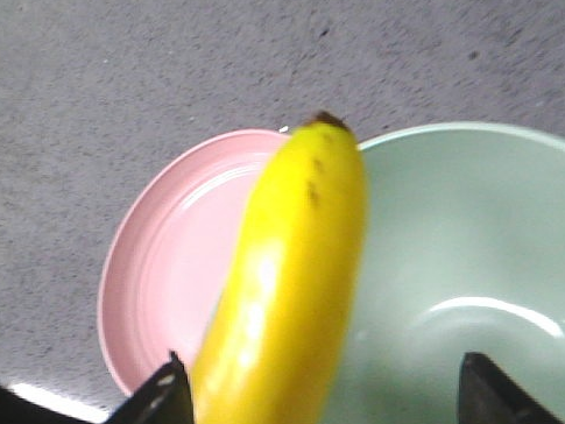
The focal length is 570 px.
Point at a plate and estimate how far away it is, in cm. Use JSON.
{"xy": [172, 268], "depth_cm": 42.1}
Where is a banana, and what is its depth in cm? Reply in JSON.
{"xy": [289, 303], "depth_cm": 14.8}
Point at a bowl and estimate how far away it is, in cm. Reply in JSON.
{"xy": [498, 326], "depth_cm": 27.6}
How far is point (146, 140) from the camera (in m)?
0.51
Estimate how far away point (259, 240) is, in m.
0.15
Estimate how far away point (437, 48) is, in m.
0.39
